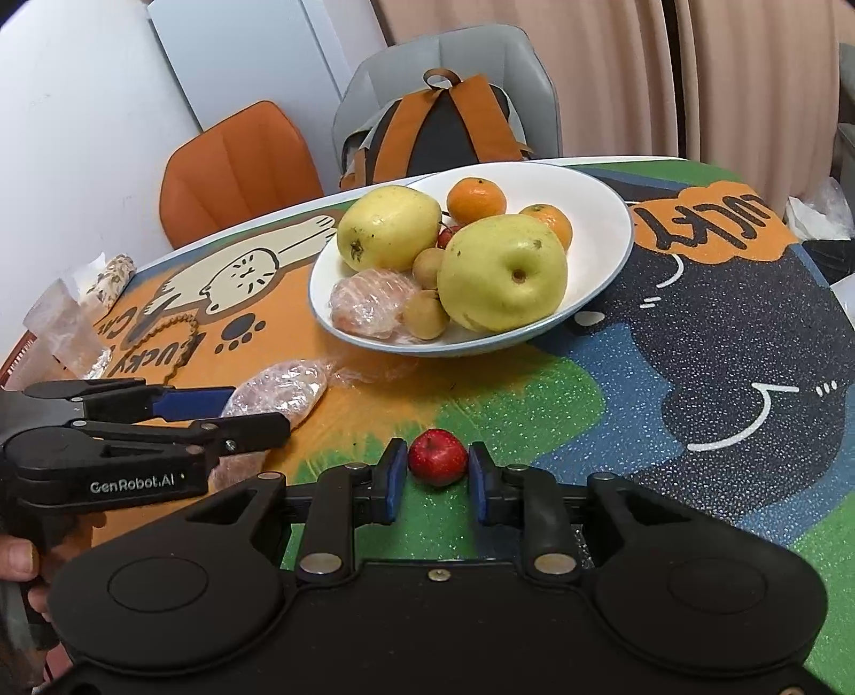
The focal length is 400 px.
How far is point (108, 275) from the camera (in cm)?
51.5
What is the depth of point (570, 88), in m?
1.12
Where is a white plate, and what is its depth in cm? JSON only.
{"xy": [598, 213], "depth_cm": 23.2}
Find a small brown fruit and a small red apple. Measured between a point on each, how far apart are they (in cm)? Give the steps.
Small brown fruit: pixel (426, 319), depth ~ 21.0 cm
Small red apple: pixel (437, 457), depth ~ 14.4 cm
Gap in the image plane ~ 5.6 cm
Depth gap = 21.0 - 14.4 = 6.6 cm
Total distance = sqrt(gap in the image plane**2 + depth gap**2) = sqrt(5.6**2 + 6.6**2) = 8.7 cm
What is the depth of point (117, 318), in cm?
47.4
